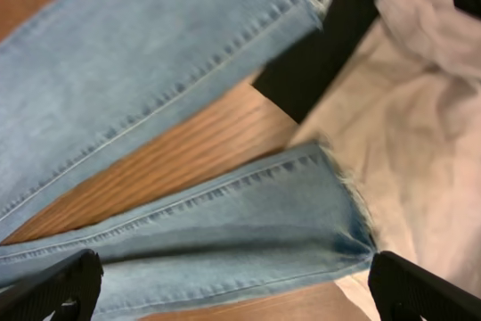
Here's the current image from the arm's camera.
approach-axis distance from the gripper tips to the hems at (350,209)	5.9 inches
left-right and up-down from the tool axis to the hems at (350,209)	Right by 4.1 inches / down by 3.1 inches
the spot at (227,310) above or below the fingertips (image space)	Below
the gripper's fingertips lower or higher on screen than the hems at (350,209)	Lower
